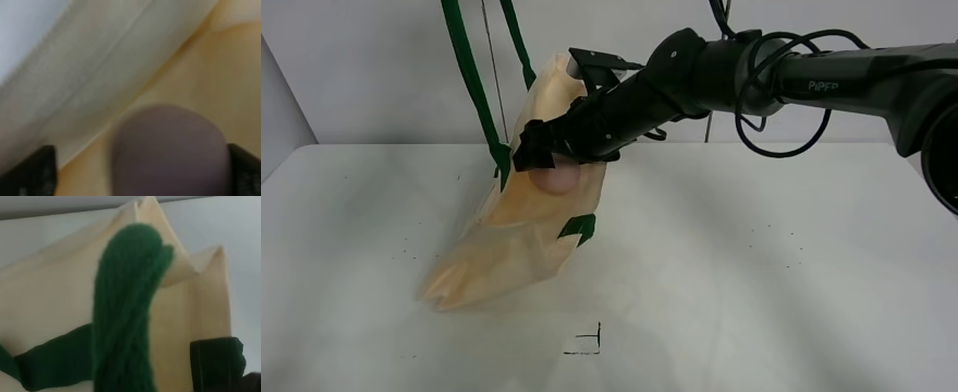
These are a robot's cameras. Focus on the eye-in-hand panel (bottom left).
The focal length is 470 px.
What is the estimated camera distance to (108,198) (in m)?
0.554

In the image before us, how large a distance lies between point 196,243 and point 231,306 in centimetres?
8.5

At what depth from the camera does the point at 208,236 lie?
58.0 centimetres

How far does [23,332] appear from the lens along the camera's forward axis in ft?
1.486

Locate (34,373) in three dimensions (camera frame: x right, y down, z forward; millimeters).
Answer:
(-85, 71, 417)

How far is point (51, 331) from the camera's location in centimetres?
43.6

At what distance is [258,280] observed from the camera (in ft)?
1.883

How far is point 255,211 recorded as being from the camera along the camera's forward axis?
1.989 feet

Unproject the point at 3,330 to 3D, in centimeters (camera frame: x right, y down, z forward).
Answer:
(-12.6, 3.6, 46.6)

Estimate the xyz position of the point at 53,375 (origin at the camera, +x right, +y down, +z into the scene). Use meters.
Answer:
(-0.066, 0.070, 0.405)

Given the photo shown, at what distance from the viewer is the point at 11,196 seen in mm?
508

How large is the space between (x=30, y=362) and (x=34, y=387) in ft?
0.082

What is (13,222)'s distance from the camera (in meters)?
0.531

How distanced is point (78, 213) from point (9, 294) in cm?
13.4

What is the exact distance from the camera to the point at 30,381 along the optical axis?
423mm

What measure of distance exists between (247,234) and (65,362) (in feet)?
1.010
